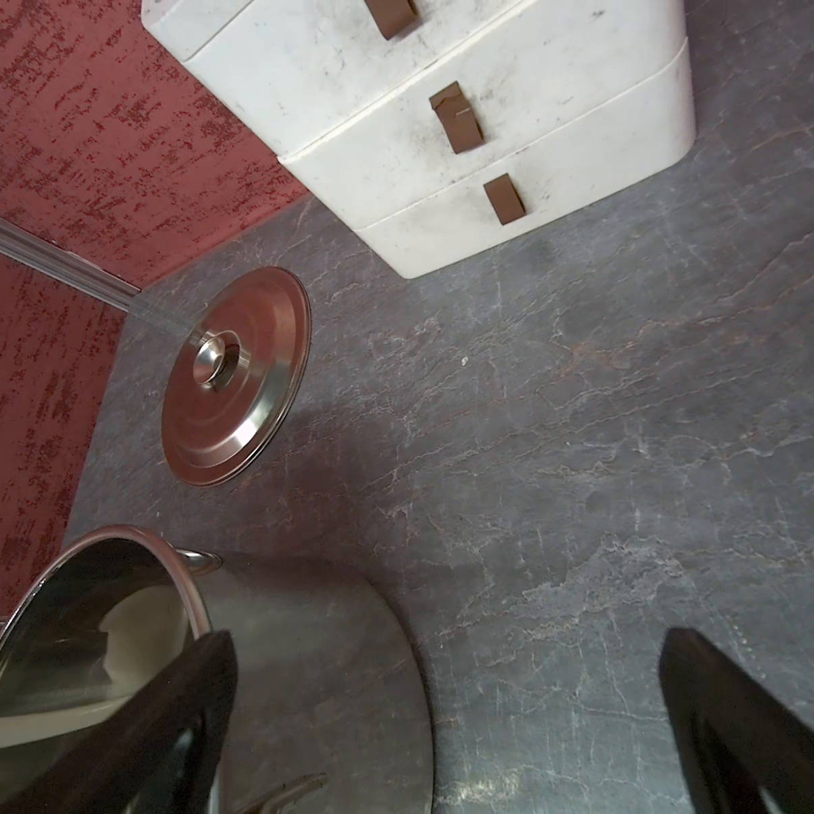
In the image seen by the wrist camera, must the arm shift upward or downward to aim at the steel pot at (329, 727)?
That's a move down.
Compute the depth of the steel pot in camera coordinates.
That's 9 inches.
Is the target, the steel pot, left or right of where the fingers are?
Left.
